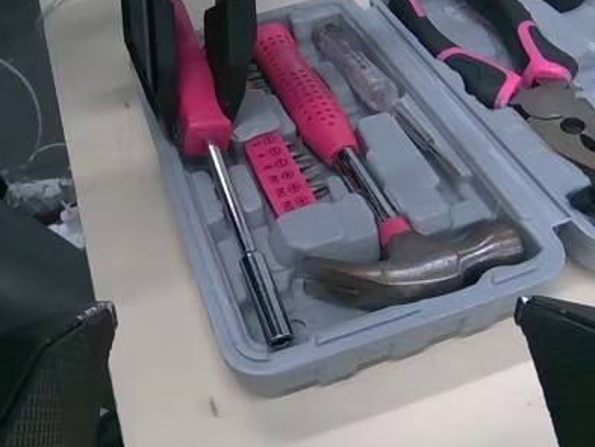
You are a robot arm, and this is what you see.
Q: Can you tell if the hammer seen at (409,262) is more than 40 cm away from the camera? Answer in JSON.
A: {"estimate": false}
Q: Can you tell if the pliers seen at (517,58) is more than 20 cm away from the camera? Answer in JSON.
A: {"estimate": true}
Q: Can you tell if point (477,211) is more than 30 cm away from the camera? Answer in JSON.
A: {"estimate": false}
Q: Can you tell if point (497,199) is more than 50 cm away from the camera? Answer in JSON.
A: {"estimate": false}
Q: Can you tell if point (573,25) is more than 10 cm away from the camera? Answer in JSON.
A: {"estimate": true}
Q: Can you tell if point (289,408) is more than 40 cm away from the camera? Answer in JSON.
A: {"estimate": false}
